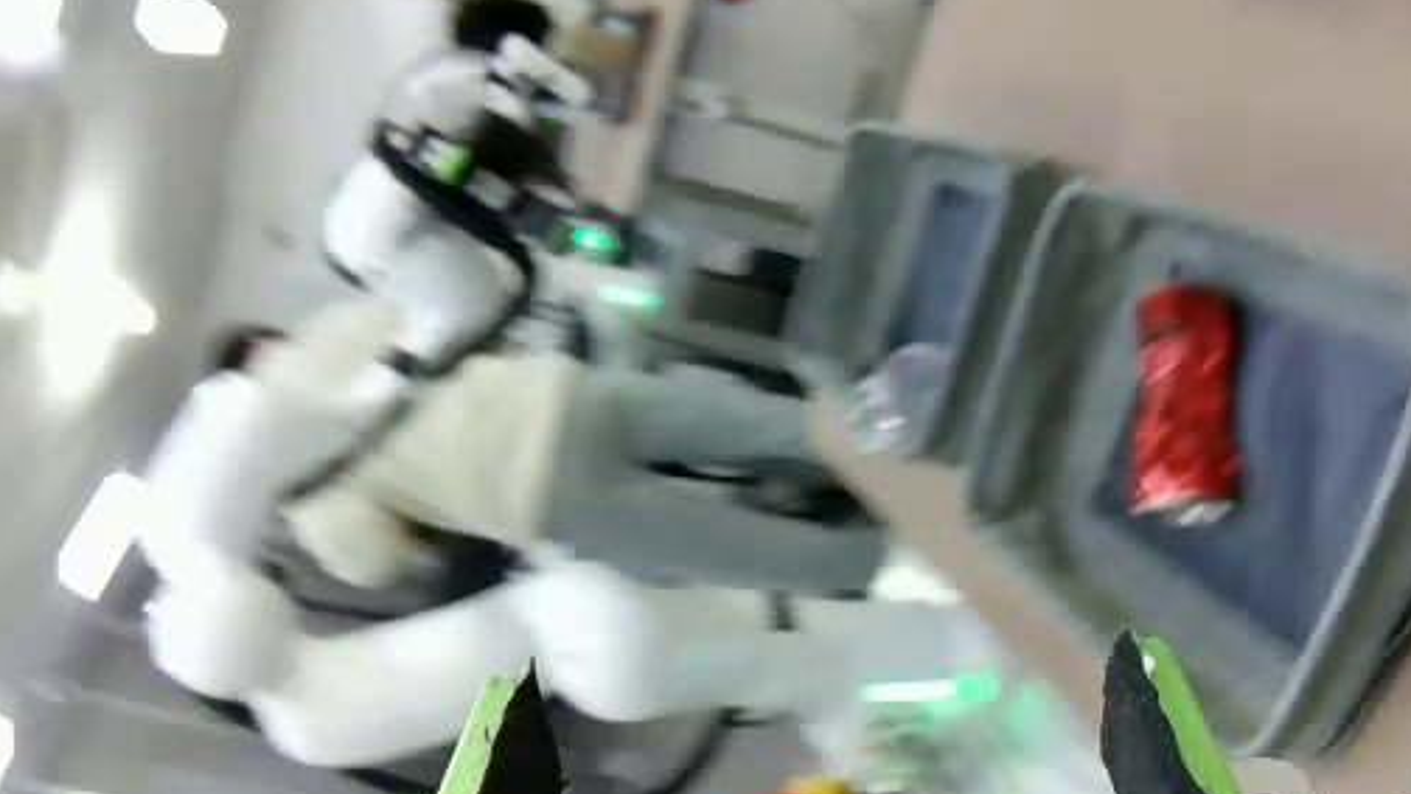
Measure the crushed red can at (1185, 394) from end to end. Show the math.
Actual size ~ 13.1 cm
Endpoints: (1185, 284), (1185, 523)
Size in pixels = 523 - 284 = 239 px
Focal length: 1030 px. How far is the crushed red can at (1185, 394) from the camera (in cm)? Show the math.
Depth = focal length * actual size / size in pixels = 1030 * 13.1 / 239 = 56.5 cm
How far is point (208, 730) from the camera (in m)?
3.439
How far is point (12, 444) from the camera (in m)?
2.617
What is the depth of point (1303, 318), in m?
0.493
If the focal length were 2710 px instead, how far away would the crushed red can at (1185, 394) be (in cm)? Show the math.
Depth = focal length * actual size / size in pixels = 2710 * 13.1 / 239 = 148.5 cm
